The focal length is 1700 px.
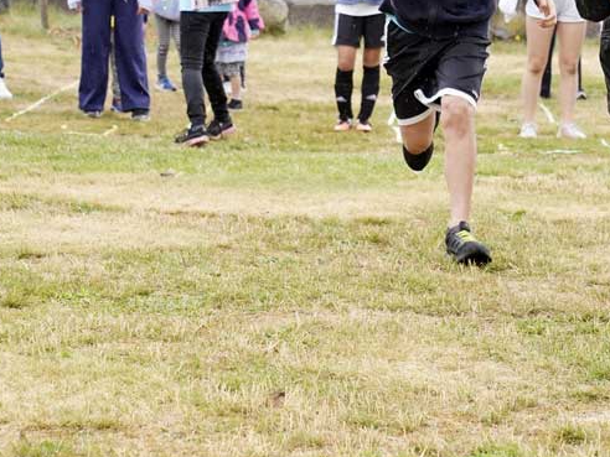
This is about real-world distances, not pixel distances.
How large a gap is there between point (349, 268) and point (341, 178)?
269 centimetres

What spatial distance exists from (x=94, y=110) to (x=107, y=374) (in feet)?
24.1

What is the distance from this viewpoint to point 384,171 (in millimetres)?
10233

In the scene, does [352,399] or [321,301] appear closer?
[352,399]

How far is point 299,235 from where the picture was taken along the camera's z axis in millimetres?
7992

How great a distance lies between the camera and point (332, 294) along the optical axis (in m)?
6.73

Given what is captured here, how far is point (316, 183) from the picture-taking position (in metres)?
9.70

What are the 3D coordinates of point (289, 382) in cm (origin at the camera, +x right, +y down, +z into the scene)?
(-5, 48, 539)

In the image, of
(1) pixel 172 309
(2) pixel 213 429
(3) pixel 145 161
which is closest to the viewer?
(2) pixel 213 429

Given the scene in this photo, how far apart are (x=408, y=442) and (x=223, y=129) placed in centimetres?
710

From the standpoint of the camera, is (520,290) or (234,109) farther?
(234,109)

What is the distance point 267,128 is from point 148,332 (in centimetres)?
644

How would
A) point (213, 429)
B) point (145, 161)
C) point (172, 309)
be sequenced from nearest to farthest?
point (213, 429) < point (172, 309) < point (145, 161)

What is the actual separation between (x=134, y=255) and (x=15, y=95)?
21.3 feet

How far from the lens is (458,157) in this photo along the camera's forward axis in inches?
296

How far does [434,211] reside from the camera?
28.6 feet

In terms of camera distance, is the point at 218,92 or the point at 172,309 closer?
the point at 172,309

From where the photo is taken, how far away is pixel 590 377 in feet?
18.1

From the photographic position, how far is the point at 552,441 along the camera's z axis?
15.8ft

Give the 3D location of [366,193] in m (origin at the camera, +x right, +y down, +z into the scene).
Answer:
(0.34, -0.19, 9.36)

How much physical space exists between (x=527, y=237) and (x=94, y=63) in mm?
5385

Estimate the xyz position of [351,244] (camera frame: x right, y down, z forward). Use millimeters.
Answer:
(212, 74, 7798)

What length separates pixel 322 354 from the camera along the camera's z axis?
5.76 metres
